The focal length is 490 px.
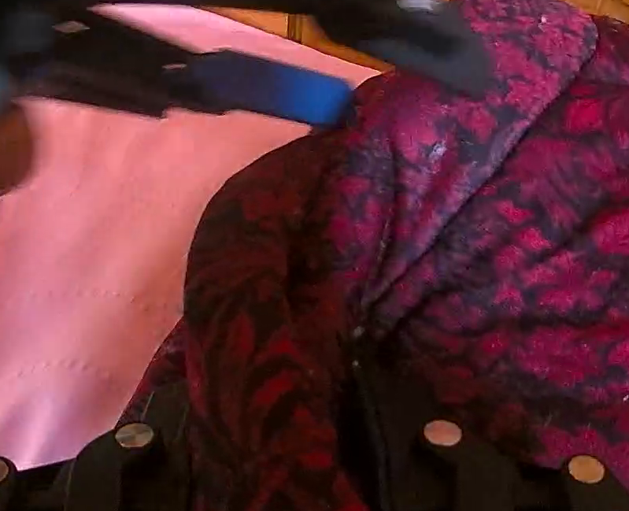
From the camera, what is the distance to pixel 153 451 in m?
0.084

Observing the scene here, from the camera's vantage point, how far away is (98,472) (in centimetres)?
7.5

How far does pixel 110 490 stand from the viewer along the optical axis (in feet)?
0.234

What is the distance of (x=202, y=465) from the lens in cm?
8.9

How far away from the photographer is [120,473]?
2.98 inches

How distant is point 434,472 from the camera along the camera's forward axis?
8.4 centimetres

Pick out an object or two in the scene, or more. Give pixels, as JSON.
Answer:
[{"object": "garment", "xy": [556, 249]}]

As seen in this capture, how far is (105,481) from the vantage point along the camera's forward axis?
7.3cm
